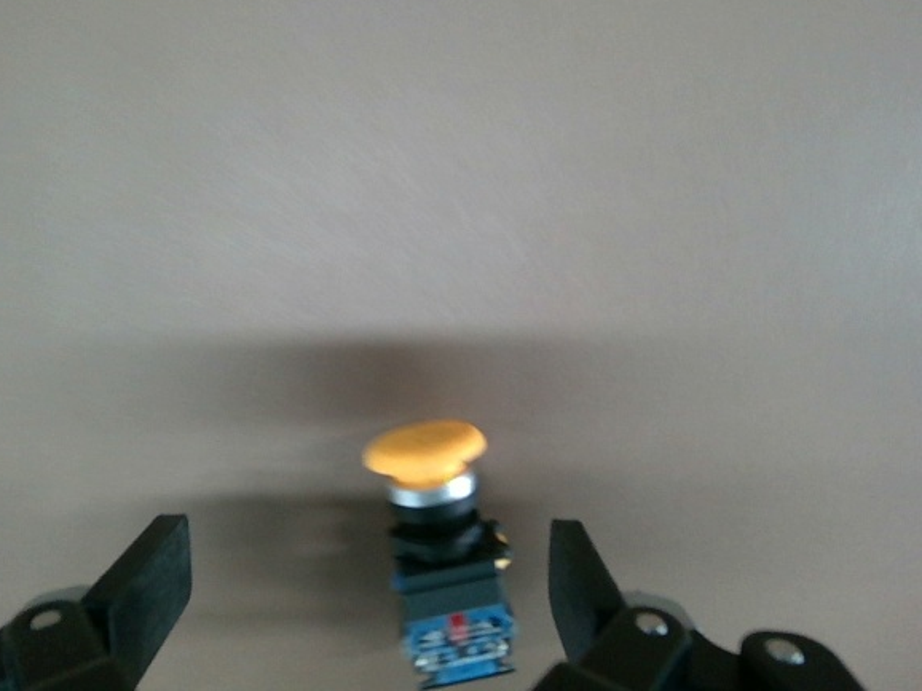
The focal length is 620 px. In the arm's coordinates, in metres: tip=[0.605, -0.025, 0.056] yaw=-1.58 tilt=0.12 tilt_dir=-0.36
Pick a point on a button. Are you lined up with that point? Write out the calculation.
Button: at (437, 549)
Going straight down, the gripper lands at: (377, 478)
Gap right in the image ≈ 0.020 m
Gap up in the image ≈ -0.019 m
Image right, in the arm's axes = (cos(yaw), sin(yaw)) = (cos(-1.58), sin(-1.58)) = (-0.009, -1.000)
Image up, in the arm's axes = (-sin(yaw), cos(yaw)) = (1.000, -0.009)
Move = gap right * image right + gap up * image up = 0.020 * (-0.009, -1.000) + (-0.019) * (1.000, -0.009) = (-0.019, -0.020) m
Target = tip + move = (0.605, -0.025) + (-0.019, -0.020) = (0.586, -0.045) m
Length of the move = sqrt((-0.019)^2 + (-0.020)^2) = 0.028 m
Lined up (within 0.02 m)? 0.028 >= 0.02, so no
